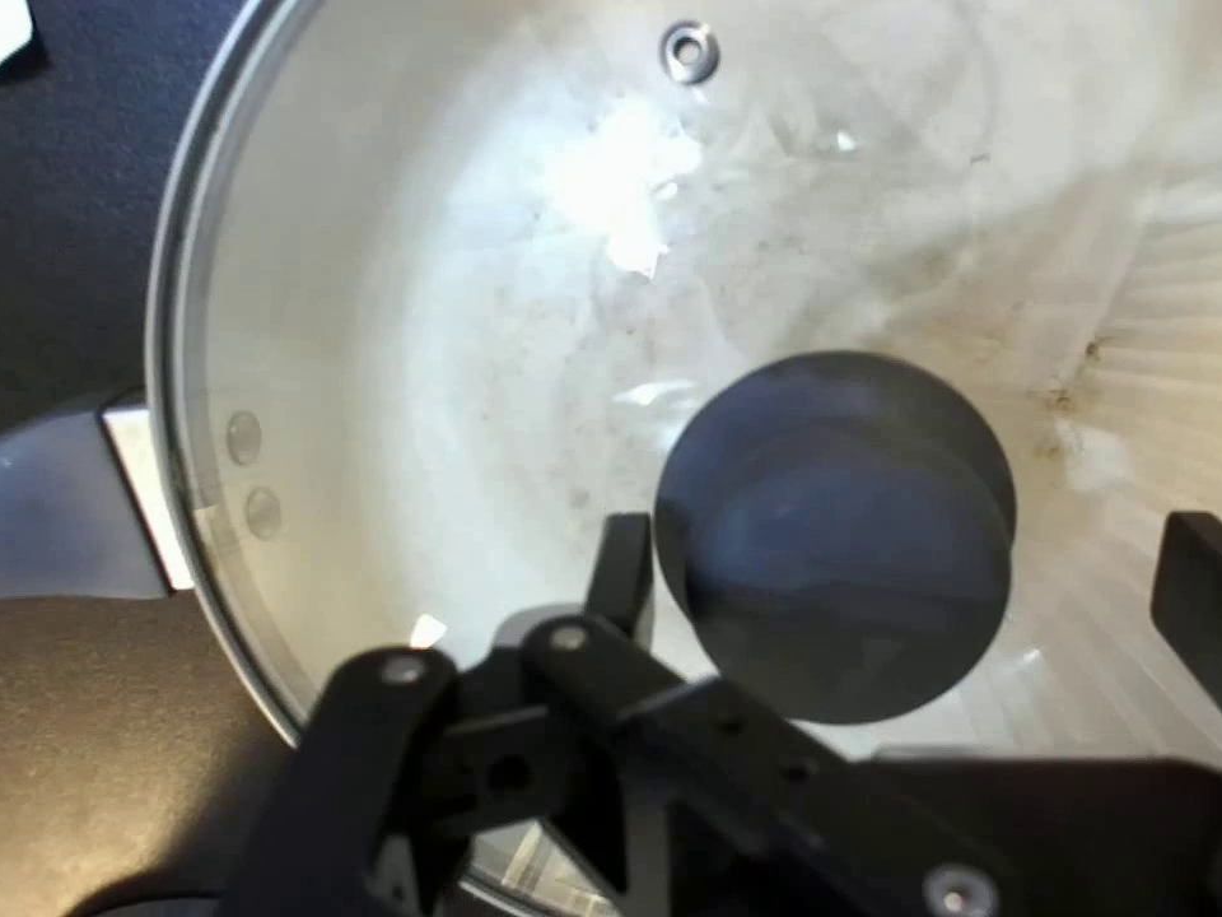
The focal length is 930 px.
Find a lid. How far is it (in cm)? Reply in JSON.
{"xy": [824, 301], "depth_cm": 25.0}
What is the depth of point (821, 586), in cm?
15.6
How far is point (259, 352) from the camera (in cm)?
20.9
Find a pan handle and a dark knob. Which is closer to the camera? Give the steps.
Pan handle: at (33, 510), depth: about 20.9 cm
Dark knob: at (836, 535), depth: about 15.3 cm
Comparison: 15.3 < 20.9
Closer to the camera: dark knob
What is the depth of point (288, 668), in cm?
21.7
